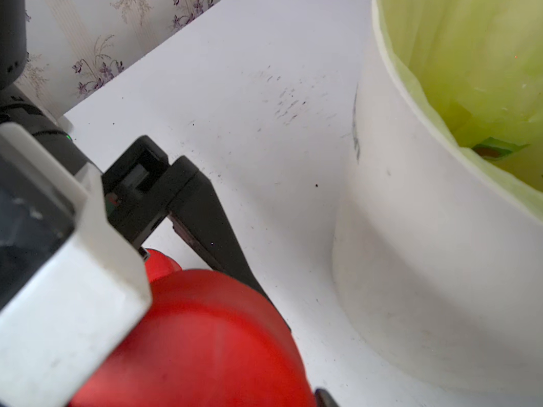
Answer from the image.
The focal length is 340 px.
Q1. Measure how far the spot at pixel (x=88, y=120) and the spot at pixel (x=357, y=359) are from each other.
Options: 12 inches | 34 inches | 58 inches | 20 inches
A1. 20 inches

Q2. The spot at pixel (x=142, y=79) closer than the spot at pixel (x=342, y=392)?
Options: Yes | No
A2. No

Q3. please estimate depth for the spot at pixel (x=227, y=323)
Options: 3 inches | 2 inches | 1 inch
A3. 3 inches

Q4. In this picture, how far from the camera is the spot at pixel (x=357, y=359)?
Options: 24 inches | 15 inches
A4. 15 inches

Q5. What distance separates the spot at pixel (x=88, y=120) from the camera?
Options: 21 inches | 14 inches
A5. 21 inches

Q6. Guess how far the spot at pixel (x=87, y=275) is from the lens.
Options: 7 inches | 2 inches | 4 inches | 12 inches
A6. 2 inches

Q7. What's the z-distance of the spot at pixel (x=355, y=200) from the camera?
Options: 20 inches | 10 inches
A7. 10 inches

